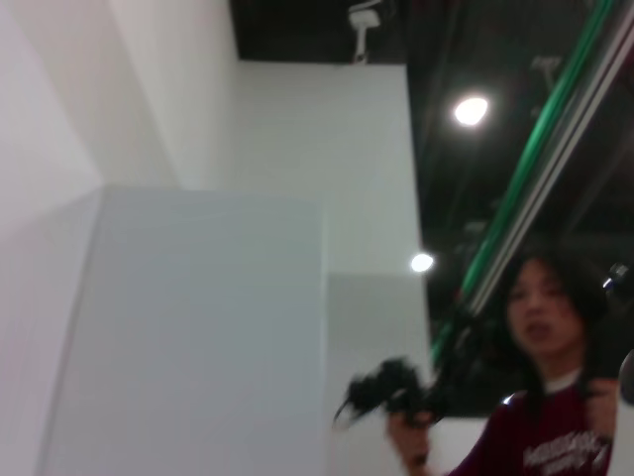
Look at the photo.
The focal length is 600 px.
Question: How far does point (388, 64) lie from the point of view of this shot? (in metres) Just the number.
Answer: 2.72

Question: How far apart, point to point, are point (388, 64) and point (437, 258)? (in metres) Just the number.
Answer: 3.45

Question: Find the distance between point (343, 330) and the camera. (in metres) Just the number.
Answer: 2.00

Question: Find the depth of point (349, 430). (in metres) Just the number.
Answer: 1.81

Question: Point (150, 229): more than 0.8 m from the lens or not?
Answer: Yes

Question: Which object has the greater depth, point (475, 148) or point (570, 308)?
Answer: point (475, 148)

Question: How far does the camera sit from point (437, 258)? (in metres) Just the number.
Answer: 5.91

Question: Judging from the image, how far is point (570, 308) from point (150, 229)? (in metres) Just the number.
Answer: 0.84

